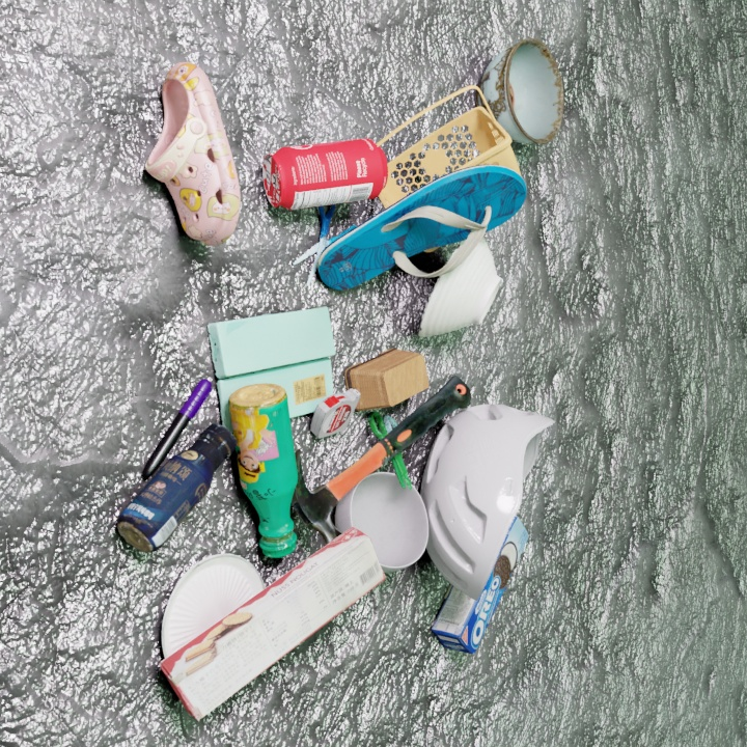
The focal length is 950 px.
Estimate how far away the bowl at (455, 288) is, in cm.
135.1
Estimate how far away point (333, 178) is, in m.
1.129
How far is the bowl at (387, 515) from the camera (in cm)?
127.3
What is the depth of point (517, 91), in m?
1.447
